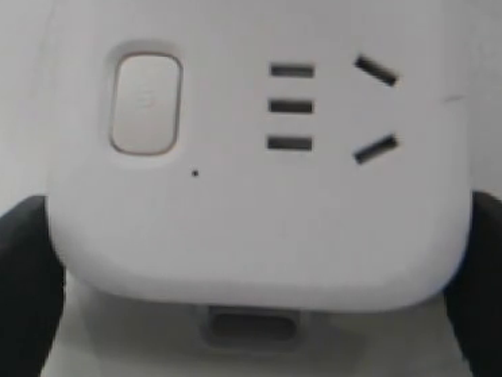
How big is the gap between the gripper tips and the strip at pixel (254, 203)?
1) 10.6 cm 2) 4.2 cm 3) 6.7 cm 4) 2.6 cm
4)
